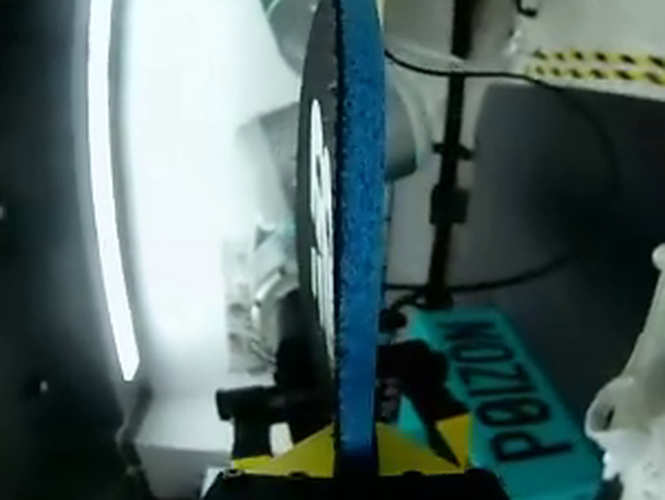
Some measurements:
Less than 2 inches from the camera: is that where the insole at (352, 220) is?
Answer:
No.
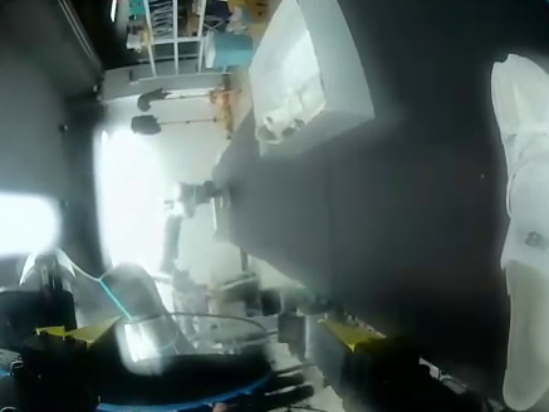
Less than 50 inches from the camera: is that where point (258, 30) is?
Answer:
No.
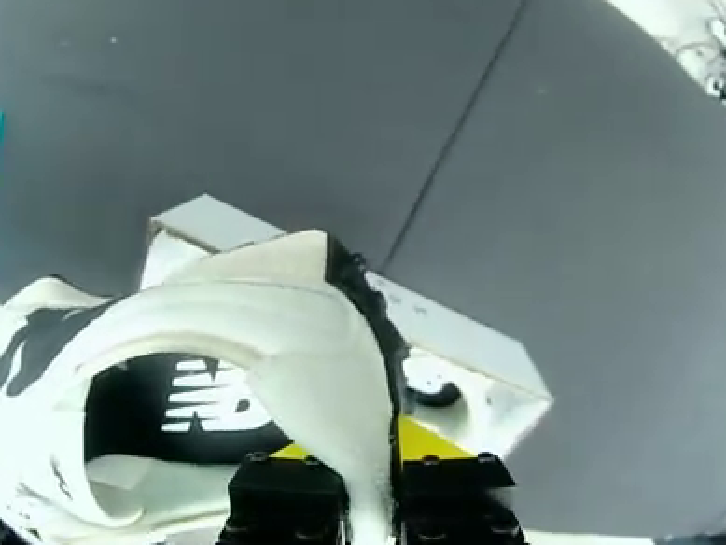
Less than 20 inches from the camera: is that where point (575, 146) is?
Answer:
Yes.
